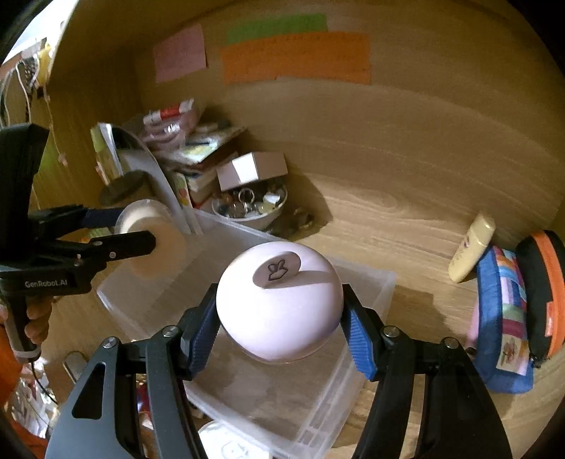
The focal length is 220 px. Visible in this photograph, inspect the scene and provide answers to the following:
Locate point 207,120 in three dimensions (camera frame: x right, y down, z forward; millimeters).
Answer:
(-122, -194, 321)

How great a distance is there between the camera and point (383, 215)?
28.0 cm

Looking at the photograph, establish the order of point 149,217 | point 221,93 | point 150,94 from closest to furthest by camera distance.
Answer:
1. point 149,217
2. point 221,93
3. point 150,94

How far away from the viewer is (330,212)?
323 mm

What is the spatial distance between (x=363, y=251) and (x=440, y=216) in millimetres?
122

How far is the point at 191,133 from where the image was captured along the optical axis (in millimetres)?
273

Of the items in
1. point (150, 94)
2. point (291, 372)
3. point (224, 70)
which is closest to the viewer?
point (291, 372)

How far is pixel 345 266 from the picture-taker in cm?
18.4

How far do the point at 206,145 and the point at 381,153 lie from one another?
22.5cm

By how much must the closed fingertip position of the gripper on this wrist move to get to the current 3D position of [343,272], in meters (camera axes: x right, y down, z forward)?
(0.057, -0.002, 0.060)

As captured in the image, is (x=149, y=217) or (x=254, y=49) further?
(x=254, y=49)

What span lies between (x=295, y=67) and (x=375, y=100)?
0.342 feet

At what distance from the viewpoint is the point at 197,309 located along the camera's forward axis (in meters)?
0.088

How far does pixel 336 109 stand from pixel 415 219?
177mm

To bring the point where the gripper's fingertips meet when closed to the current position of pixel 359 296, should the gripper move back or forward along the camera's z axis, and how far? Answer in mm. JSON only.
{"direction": "forward", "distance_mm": 69}

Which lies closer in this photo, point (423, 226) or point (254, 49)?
point (254, 49)

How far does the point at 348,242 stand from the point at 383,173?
0.110 m

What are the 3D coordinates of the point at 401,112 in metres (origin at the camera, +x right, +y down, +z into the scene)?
(0.135, -0.136, 0.185)

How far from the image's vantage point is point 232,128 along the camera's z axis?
29.8cm

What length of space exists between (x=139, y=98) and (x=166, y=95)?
10.8cm

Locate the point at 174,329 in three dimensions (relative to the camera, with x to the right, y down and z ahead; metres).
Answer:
(-0.042, 0.038, 0.074)

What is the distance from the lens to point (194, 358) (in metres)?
0.066

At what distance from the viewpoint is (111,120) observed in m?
0.309

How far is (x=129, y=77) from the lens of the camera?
0.293 metres

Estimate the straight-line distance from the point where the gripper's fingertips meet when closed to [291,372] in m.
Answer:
0.107

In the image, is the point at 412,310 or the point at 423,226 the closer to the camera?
the point at 412,310

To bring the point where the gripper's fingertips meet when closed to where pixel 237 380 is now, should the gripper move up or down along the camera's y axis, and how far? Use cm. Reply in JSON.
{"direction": "down", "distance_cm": 10.5}
